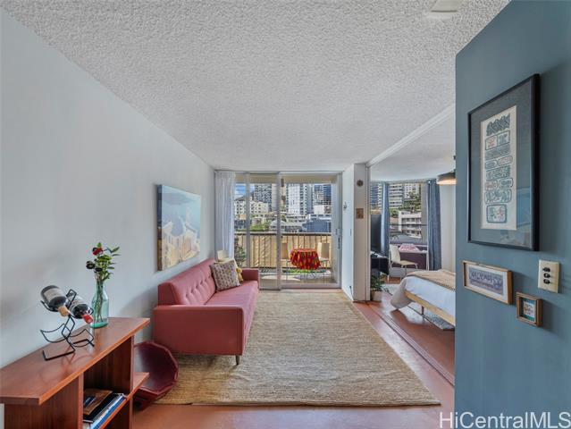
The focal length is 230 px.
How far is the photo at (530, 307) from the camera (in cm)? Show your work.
Opposite edges: (516, 292), (540, 326)
Actual size ≈ 17.2 cm
Size in pixels = √((540 − 516)² + (326 − 292)²) = 42 px
Distance from the camera = focal length × actual size / size in pixels = 230 × 17.2 / 42 = 94.2 cm
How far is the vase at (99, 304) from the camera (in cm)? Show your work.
Opposite edges: (100, 281), (100, 327)
Actual size ≈ 30.0 cm
Size in pixels = 327 − 281 = 46 px
Distance from the camera = focal length × actual size / size in pixels = 230 × 30.0 / 46 = 150.0 cm
